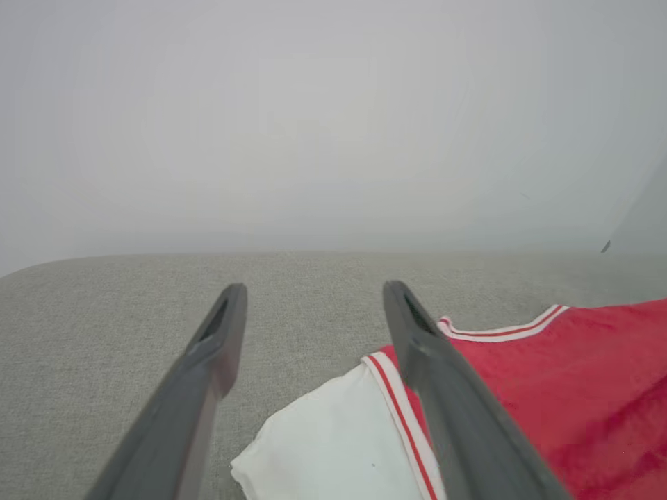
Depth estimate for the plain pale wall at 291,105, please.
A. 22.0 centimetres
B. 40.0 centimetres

B

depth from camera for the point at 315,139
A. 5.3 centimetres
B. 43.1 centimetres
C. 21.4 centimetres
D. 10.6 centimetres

B

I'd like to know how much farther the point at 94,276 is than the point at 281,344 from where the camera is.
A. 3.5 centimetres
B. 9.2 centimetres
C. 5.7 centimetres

C

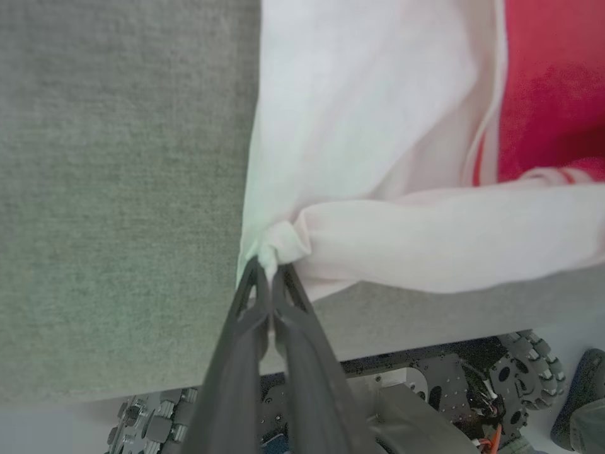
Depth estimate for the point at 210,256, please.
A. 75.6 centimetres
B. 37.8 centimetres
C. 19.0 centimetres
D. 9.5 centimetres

D

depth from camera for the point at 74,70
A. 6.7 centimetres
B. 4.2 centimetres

A

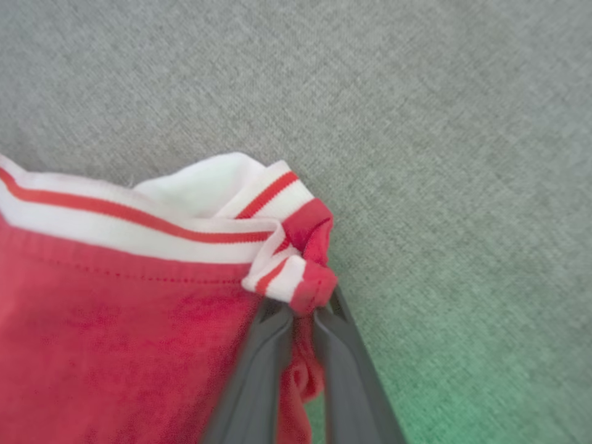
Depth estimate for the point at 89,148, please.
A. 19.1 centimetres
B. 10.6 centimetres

B

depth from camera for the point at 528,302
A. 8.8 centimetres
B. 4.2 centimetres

A

